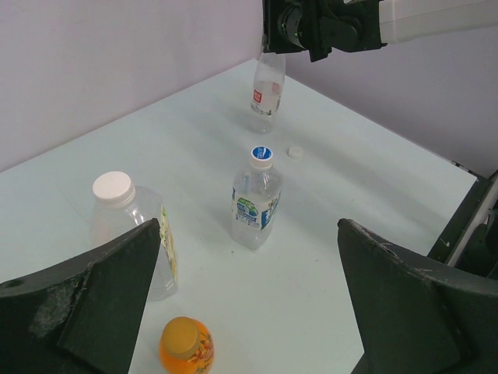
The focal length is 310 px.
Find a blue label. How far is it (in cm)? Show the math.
Position in the image: (260, 152)
Edges: (252, 153), (271, 153)
Size in the image = 271 - 252 = 19 px
Actual size: about 2.6 cm
Distance = focal length * actual size / size in the image = 310 * 2.6 / 19 = 42.4 cm
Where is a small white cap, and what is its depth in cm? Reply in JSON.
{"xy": [296, 152], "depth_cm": 68.9}
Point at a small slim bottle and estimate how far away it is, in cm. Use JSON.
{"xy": [185, 344], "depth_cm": 31.8}
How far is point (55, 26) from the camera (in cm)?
53.6
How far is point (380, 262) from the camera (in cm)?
10.0
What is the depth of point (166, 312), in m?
0.452
